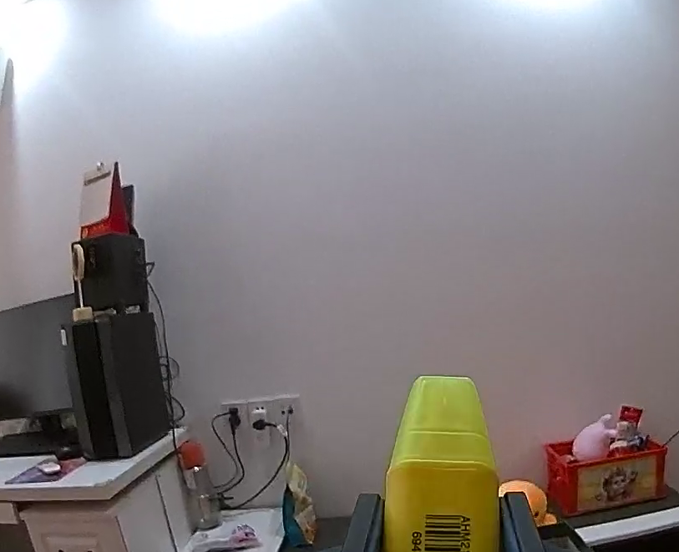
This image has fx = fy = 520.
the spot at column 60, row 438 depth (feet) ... 4.6
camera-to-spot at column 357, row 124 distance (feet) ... 5.1
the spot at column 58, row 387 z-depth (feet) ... 4.6
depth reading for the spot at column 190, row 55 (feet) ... 5.3
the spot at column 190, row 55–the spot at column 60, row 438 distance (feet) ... 4.2
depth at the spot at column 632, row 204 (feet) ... 4.7
